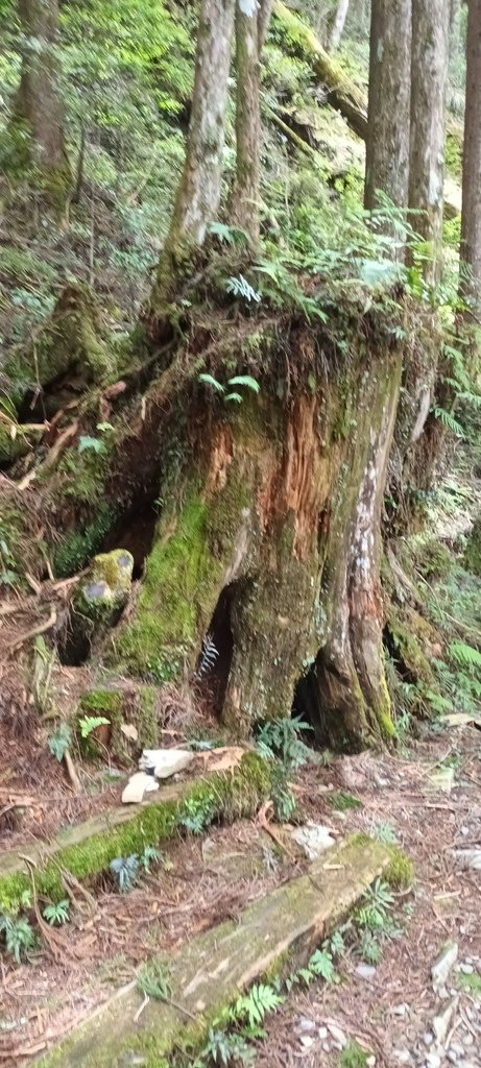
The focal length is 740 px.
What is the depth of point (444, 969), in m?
3.494
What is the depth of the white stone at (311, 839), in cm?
407.4
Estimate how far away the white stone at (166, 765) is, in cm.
407.0
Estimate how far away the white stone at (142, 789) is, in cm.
387.3
